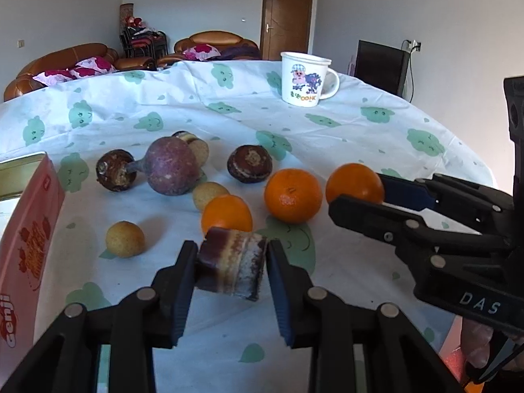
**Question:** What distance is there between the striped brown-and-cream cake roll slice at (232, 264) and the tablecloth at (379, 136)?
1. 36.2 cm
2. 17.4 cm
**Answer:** 1

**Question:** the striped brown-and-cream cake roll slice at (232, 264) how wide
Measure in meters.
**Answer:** 0.030 m

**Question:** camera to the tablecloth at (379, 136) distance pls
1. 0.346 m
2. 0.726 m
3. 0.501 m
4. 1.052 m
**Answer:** 1

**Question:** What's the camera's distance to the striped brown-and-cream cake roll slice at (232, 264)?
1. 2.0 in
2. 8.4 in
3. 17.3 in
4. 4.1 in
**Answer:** 4

